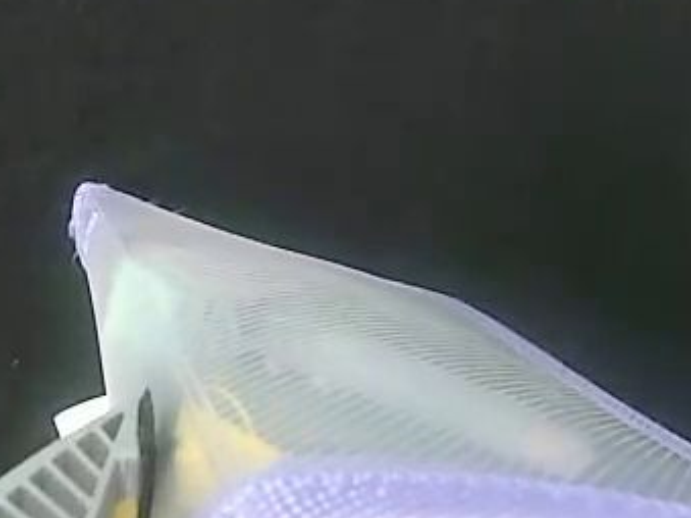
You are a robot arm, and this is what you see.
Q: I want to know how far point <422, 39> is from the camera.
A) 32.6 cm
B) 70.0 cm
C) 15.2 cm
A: A) 32.6 cm
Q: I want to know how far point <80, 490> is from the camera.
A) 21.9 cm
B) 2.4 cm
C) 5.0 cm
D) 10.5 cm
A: D) 10.5 cm
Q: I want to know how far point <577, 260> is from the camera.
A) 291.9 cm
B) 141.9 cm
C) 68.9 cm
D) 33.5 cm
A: D) 33.5 cm
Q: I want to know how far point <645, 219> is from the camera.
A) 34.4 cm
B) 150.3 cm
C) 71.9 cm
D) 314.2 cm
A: A) 34.4 cm
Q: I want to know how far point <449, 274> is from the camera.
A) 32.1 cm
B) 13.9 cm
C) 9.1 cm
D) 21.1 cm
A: A) 32.1 cm
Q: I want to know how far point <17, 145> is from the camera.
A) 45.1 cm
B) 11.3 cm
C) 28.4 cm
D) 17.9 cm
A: C) 28.4 cm
